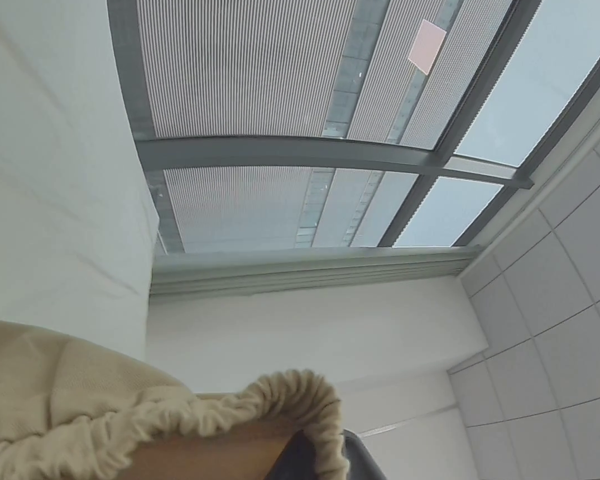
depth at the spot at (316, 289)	2.27 m
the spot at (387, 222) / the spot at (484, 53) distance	1.25 m
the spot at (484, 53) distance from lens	1.16 m
